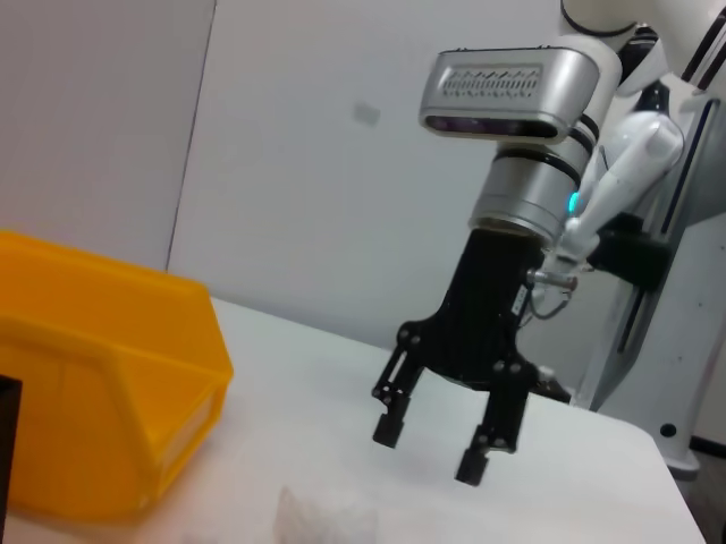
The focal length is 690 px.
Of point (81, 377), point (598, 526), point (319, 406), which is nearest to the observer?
point (81, 377)

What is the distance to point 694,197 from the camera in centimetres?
189.8

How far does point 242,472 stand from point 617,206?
1.580 m

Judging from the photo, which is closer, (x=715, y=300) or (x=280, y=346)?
(x=280, y=346)

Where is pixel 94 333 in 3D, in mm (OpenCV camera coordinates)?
(-187, 42, 500)

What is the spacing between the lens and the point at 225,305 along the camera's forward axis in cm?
83.7

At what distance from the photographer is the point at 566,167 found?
18.10 inches

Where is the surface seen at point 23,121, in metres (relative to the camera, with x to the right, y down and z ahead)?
(-0.272, -0.126, 0.573)

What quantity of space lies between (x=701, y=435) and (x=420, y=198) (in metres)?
2.088

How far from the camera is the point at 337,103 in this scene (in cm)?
80.7

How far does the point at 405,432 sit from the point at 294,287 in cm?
29.8

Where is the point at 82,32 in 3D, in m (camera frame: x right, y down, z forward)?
(-0.229, -0.204, 0.587)

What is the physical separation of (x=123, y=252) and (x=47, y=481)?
396 millimetres

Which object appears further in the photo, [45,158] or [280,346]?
[280,346]

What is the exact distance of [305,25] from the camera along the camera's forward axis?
790 mm

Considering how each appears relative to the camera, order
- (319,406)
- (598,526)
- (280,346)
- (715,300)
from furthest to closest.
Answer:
(715,300), (280,346), (319,406), (598,526)

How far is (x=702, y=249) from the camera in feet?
6.195

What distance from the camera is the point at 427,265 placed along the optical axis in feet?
2.766

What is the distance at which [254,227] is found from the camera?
84.6cm

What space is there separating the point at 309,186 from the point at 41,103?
32.7cm

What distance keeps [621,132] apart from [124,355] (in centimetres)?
175.3

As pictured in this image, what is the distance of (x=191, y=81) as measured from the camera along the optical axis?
79.7 centimetres

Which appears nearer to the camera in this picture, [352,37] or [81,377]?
[81,377]
